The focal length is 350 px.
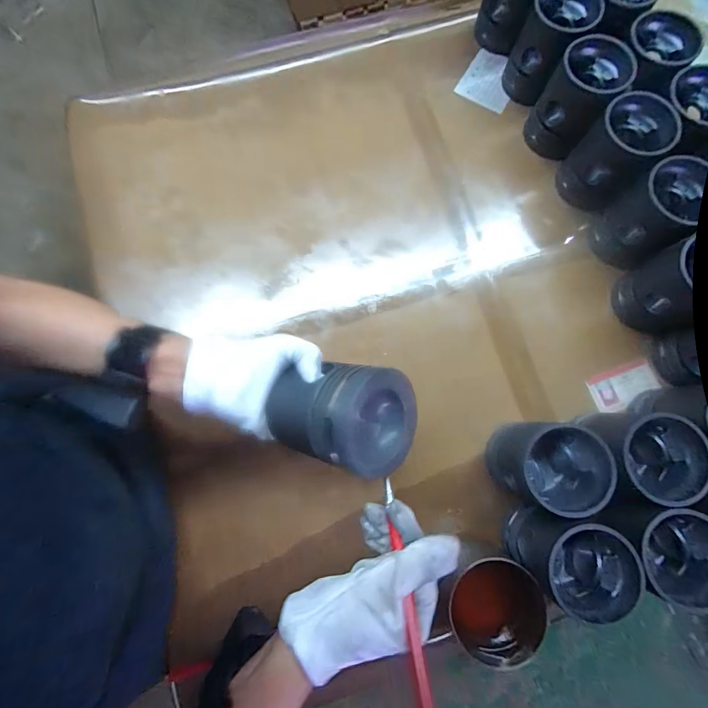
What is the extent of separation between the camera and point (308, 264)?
509 mm

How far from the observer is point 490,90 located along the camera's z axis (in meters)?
0.575

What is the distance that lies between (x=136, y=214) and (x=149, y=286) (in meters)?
0.124

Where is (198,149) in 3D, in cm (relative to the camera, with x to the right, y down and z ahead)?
(-24.7, -32.6, 55.3)

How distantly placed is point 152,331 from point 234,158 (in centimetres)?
37.3

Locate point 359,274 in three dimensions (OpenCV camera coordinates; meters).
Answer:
(0.008, -0.115, 0.505)

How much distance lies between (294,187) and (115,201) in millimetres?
272

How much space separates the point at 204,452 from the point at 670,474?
54.7 centimetres

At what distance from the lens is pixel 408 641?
0.229 meters

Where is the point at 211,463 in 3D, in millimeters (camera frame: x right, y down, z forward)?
(-187, 144, 457)

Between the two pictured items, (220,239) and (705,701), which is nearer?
(220,239)

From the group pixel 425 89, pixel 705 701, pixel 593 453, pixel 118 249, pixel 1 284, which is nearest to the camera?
pixel 1 284

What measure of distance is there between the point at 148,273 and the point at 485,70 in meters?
0.633

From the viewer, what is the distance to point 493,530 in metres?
0.436

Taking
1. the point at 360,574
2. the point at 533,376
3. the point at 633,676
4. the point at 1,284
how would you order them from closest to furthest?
the point at 360,574 < the point at 1,284 < the point at 533,376 < the point at 633,676

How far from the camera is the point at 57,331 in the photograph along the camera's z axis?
0.290 metres

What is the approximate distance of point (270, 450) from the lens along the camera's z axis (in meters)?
0.469

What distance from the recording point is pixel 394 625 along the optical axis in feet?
0.749

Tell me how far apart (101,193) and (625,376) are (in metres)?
0.807

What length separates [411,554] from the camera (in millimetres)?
246

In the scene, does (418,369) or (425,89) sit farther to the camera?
(425,89)

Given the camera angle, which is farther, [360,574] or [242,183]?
[242,183]

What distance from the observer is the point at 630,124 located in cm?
46.2
